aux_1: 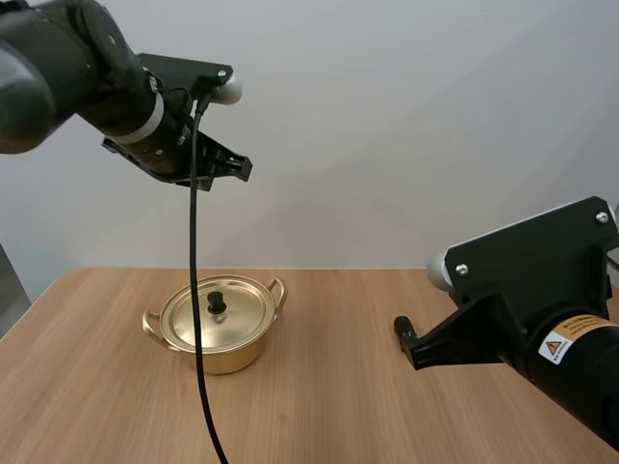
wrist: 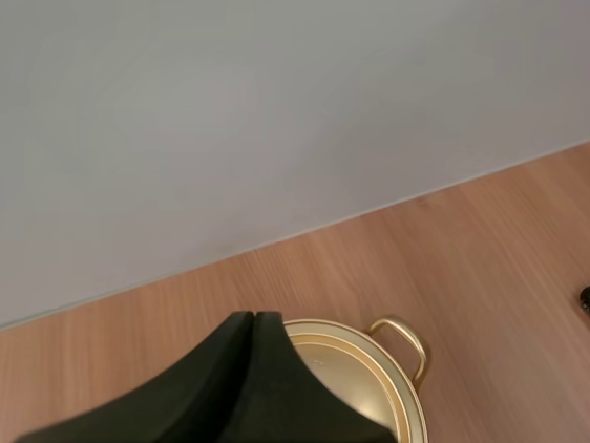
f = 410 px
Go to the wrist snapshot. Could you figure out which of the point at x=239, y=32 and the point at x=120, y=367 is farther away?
point at x=120, y=367
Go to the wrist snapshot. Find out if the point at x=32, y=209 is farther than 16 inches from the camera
No.
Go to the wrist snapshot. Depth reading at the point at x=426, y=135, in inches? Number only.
14.8
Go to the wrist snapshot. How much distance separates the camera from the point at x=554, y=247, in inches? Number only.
15.9
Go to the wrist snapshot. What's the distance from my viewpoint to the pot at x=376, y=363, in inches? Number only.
12.2
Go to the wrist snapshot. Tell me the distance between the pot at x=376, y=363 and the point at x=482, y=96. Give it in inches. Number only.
9.6
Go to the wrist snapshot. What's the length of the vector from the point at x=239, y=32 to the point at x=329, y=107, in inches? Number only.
3.8
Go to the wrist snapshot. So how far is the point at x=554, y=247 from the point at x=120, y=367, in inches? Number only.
17.6
